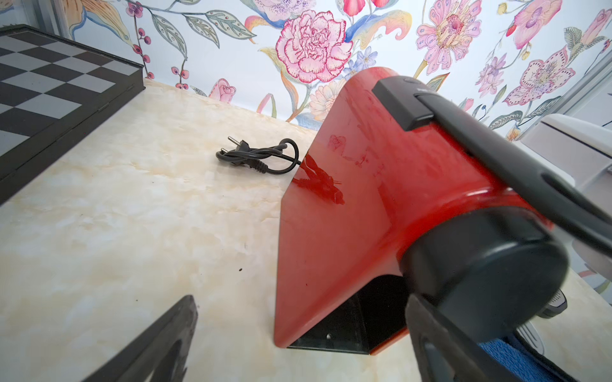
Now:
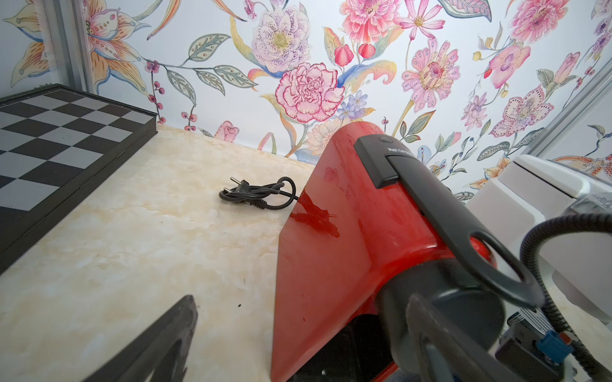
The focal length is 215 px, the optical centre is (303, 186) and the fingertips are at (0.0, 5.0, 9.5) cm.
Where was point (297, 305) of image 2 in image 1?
[300, 271]
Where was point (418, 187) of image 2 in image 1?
[461, 125]
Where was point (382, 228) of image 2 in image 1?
[413, 175]
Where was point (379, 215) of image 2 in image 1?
[408, 162]
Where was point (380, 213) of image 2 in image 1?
[409, 159]
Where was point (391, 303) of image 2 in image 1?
[422, 261]
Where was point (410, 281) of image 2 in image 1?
[450, 235]
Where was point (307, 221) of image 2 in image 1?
[311, 186]
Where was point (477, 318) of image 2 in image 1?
[538, 276]
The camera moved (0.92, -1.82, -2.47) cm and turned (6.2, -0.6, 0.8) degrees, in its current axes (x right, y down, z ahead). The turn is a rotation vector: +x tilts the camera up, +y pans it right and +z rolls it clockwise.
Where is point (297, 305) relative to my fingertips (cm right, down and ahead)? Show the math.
Same point in image 1: (300, 271)
Lens distortion: small
Corrected for the turn = (300, 271) rotated by (-6.2, 0.6, -0.8) degrees = (304, 299)
Disparity in x = 304 - 297 = 7 px, too small to triangulate
Depth: about 19.7 cm
Right of the camera: about -0.6 cm
Down from the camera: about 10.3 cm
From the fingertips = (right, down, depth) - fingertips = (-0.6, 10.3, 19.7) - (0.0, 5.0, 9.5) = (-0.6, 5.3, 10.2) cm
Is that point where the fingertips would close? no
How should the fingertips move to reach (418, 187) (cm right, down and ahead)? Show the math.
Same point in image 1: (461, 125)
Lens distortion: small
Corrected for the turn = (461, 125) rotated by (-6.2, 0.6, -0.8) degrees = (460, 147)
Disparity in x = 460 - 418 = 42 px
Pixels from centre = 460 - 303 = 157 px
Depth = (focal length * move right - pixels from centre * move ahead) / disparity = (215 * 0.92 - 157 * (-2.47)) / 42 = (197.8 - (-387.79)) / 42 = 585.59 / 42 = 13.9 cm
Right of the camera = (x - centre x) * depth / focal length = (418 - 303) * 13.9 / 215 = 7.4 cm
Down from the camera = (y - centre y) * depth / focal length = (187 - 186) * 13.9 / 215 = 0.1 cm
From the fingertips = (right, down, depth) - fingertips = (7.4, 0.1, 13.9) - (0.0, 5.0, 9.5) = (7.4, -4.9, 4.4) cm
Is that point where the fingertips would close? no
